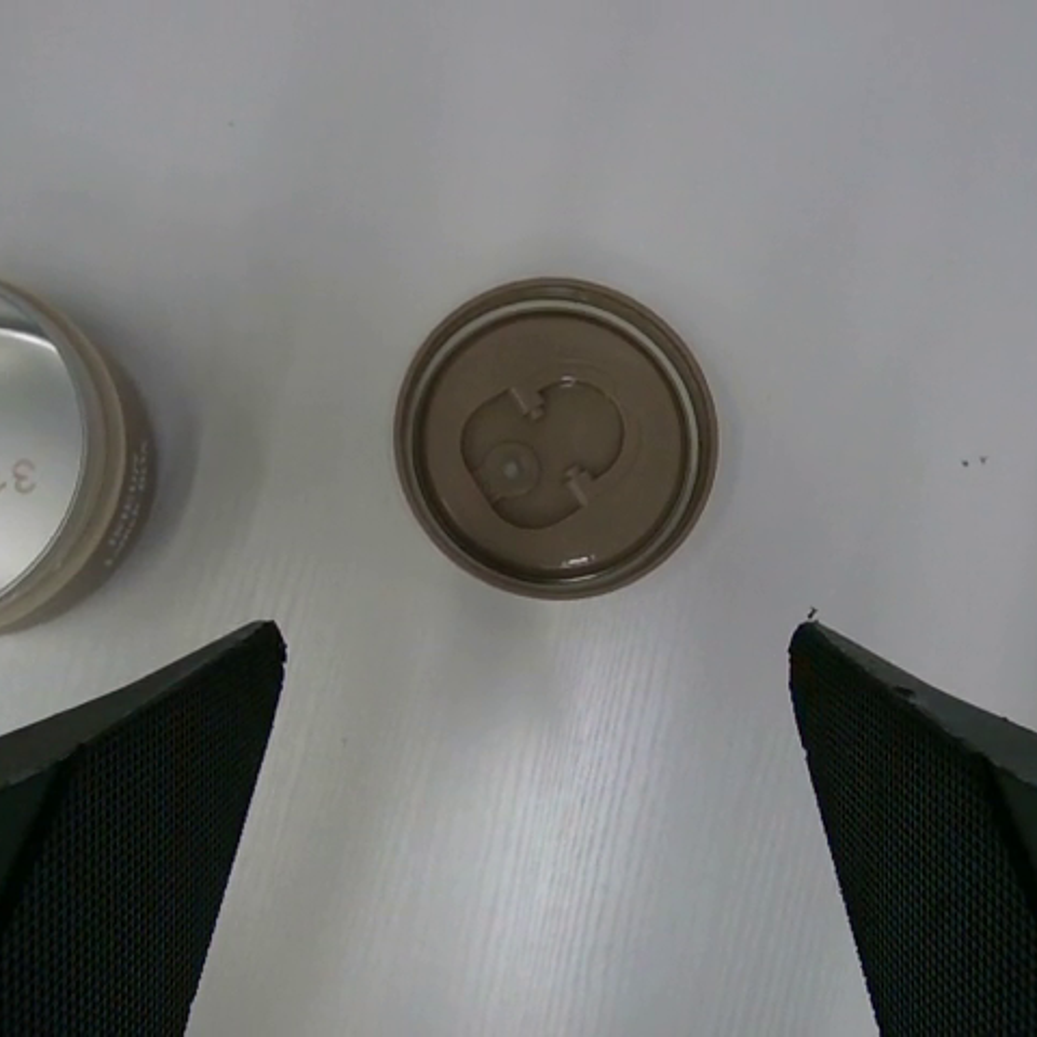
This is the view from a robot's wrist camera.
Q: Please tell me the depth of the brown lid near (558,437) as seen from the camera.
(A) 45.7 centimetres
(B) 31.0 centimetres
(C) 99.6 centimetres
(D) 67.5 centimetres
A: B
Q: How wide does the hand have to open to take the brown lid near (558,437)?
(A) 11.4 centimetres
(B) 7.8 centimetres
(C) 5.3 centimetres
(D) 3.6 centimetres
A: A
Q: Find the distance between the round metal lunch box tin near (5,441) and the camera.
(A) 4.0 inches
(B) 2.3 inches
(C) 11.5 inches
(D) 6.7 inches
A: C
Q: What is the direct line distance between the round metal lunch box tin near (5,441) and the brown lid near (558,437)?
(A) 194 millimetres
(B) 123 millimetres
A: A
